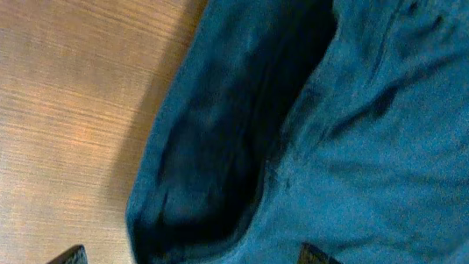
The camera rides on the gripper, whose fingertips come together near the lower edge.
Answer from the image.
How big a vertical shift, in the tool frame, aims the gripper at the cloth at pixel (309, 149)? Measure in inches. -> up 0.3
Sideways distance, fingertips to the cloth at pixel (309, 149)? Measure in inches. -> right 2.5
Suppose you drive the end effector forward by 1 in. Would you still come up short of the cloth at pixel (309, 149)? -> Yes.
